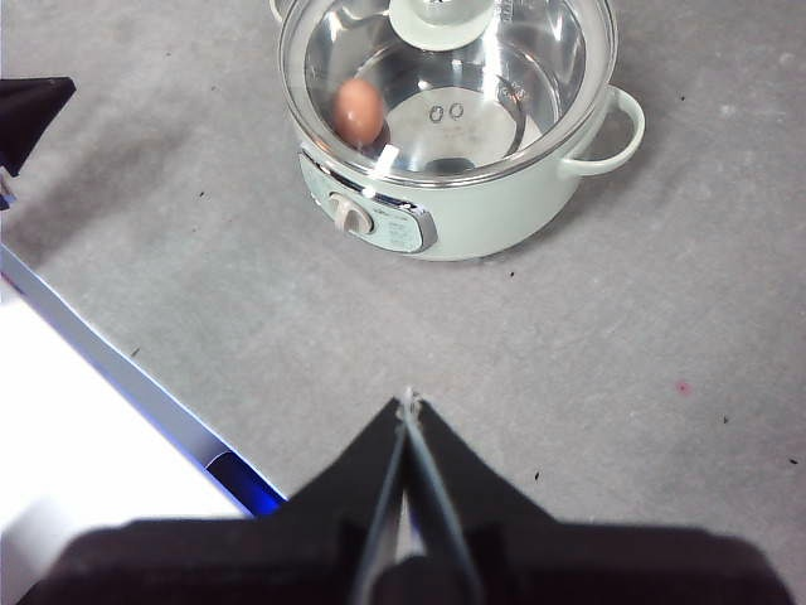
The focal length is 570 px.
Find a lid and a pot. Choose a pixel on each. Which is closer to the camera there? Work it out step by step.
Lid: at (529, 76), depth ≈ 47.7 cm
Pot: at (504, 208), depth ≈ 40.3 cm
Depths: 40.3 < 47.7
Closer to the camera: pot
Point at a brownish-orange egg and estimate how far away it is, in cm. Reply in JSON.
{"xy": [359, 112], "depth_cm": 46.6}
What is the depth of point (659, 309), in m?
0.465
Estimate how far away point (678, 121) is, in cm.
52.4
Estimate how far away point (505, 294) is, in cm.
48.0
